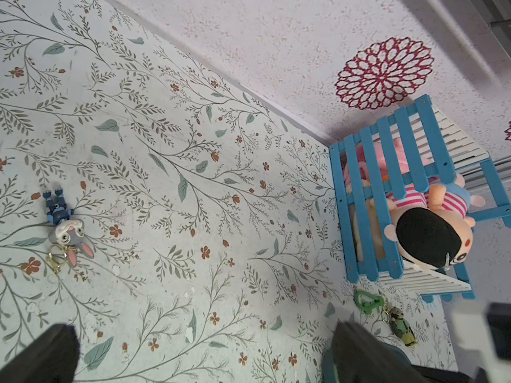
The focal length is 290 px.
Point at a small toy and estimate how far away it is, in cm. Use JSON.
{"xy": [66, 237], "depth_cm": 28.8}
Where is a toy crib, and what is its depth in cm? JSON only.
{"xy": [433, 139], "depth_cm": 50.6}
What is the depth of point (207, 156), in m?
0.472
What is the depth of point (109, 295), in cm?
31.5
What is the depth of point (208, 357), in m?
0.354
